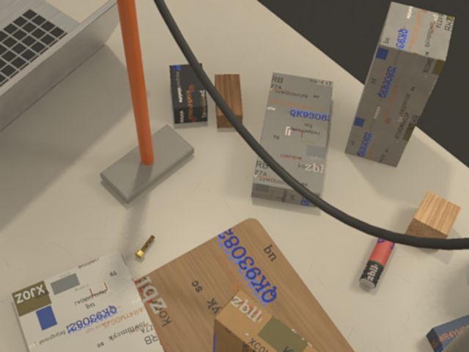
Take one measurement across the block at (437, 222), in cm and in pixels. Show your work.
Real size ~ 4.6 cm
Endpoints: (415, 212), (451, 229)
Apparent size = sqrt((451 - 415)**2 + (229 - 212)**2) = 40 px
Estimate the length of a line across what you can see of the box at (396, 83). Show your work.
Real size ~ 7.3 cm
Endpoints: (368, 75), (429, 94)
Apparent size = sqrt((429 - 368)**2 + (94 - 75)**2) = 64 px
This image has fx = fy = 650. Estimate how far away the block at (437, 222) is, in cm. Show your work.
Depth = focal length * real size / apparent size = 650 * 4.6 / 40 = 74.7 cm
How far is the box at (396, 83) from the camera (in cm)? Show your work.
Depth = focal length * real size / apparent size = 650 * 7.3 / 64 = 74.1 cm
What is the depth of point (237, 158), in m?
0.872
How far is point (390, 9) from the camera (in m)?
0.732
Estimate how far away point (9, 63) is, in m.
0.928
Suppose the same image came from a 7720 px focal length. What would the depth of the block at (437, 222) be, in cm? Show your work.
Depth = focal length * real size / apparent size = 7720 * 4.6 / 40 = 887.8 cm
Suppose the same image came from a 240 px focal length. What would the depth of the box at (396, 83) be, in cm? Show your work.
Depth = focal length * real size / apparent size = 240 * 7.3 / 64 = 27.4 cm
